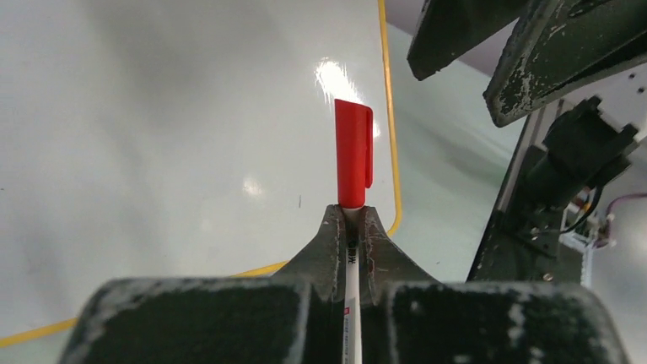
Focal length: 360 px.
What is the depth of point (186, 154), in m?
0.281
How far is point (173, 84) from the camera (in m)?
0.271
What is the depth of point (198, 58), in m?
0.277
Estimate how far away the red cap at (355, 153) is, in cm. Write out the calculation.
Physical span ≈ 1.4 cm
Endpoints: (336, 153), (372, 153)
Span in pixels = 372 - 336 = 36 px
Depth = focal length * physical span / span in pixels = 360 * 1.4 / 36 = 14.0 cm
